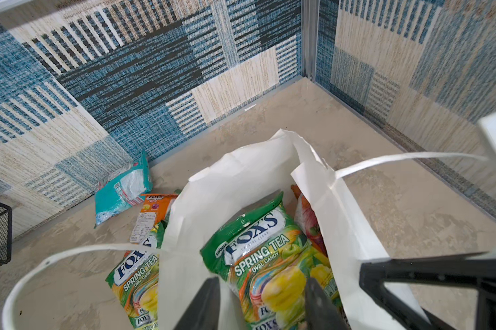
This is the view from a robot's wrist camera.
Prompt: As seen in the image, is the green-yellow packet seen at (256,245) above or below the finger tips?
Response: Above.

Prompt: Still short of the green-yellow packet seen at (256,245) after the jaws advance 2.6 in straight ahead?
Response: Yes.

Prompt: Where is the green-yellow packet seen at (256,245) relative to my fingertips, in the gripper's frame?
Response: 0.3 in left / 4.7 in down / 5.4 in forward.

